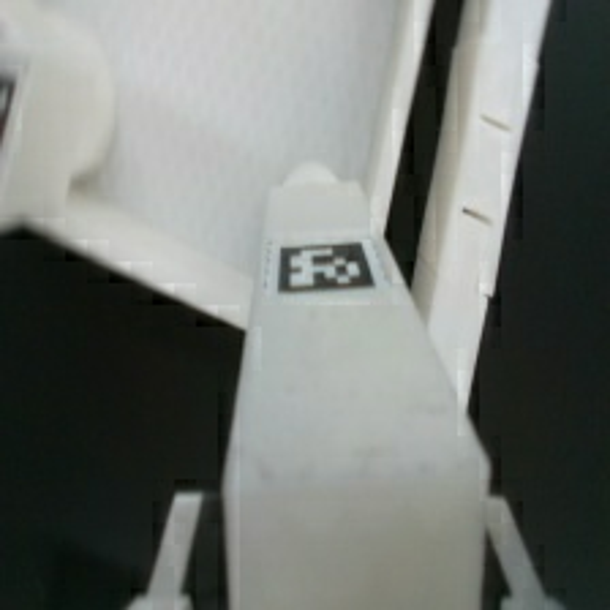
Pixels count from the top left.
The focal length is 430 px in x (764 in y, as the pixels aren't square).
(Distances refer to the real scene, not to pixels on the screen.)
* **Euclidean distance point column 93, row 584 to point column 137, row 575:** 21 mm
* **true distance point column 567, row 238 to point column 14, row 268:** 244 mm
* **true distance point column 578, row 404 to point column 159, row 262:** 191 mm
* **lens-to-point column 14, row 287 distance:** 190 mm
* **point column 578, row 404 z-depth:** 202 mm
* **point column 93, row 584 depth (from camera):** 209 mm
* **point column 567, row 238 depth value:** 192 mm
